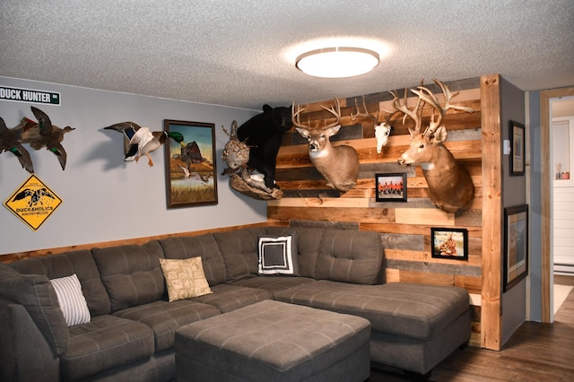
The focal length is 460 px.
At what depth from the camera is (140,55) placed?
2.97 m

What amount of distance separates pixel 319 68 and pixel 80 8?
151 centimetres

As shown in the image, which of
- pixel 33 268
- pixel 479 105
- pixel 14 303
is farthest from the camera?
pixel 479 105

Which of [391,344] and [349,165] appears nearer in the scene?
[391,344]

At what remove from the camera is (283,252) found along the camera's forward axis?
4715 millimetres

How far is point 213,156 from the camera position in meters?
4.92

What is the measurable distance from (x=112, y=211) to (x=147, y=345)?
1.39 metres

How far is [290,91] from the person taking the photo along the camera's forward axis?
437cm

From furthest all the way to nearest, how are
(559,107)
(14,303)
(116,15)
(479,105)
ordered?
(559,107) → (479,105) → (14,303) → (116,15)

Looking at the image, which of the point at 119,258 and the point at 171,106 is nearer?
the point at 119,258

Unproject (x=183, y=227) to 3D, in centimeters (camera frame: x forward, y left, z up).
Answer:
(463, 103, -36)

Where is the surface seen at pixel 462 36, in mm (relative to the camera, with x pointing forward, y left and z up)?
(2744, -1038, 916)

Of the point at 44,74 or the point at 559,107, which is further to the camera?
the point at 559,107

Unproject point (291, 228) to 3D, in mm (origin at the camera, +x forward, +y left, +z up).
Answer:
(5035, -54, -404)

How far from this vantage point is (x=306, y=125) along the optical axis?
505 cm

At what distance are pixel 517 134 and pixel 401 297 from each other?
1.93 meters

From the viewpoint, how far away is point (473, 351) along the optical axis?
3881 mm

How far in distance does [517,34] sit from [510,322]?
264 centimetres

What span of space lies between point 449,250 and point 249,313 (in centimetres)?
192

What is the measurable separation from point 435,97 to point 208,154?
2.31 metres

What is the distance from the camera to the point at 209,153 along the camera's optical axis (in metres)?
4.87

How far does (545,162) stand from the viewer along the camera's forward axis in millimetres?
4500

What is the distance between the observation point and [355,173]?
4648 millimetres
